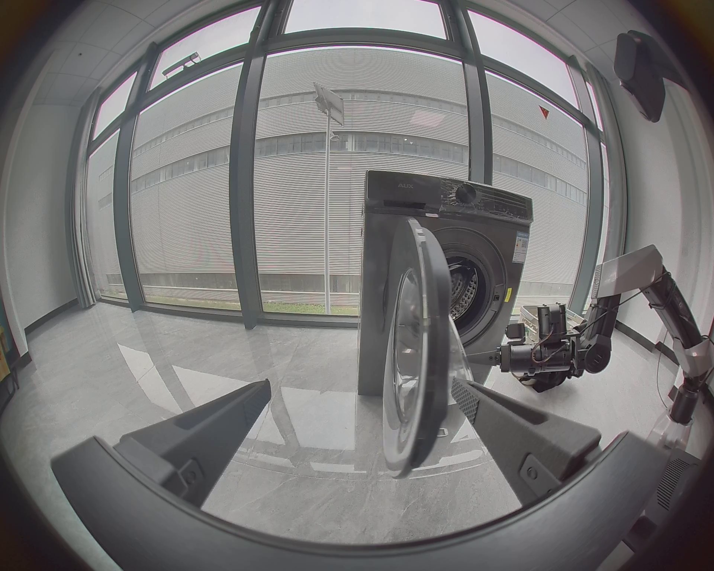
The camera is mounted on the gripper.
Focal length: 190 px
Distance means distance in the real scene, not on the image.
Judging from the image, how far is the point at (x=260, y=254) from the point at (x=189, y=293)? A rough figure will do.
80 cm
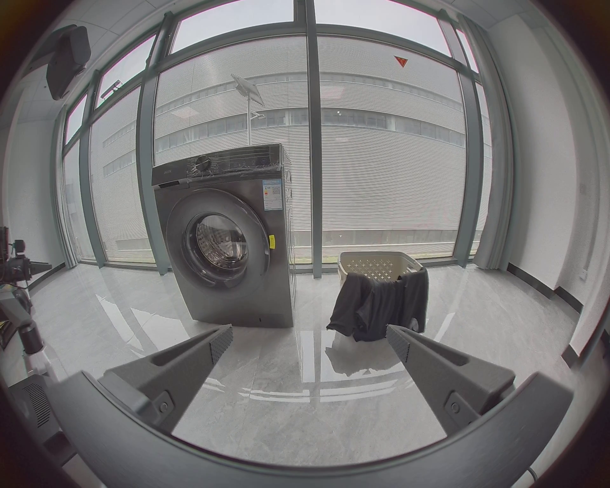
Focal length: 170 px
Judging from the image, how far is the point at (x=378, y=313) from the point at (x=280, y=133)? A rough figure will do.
125 cm
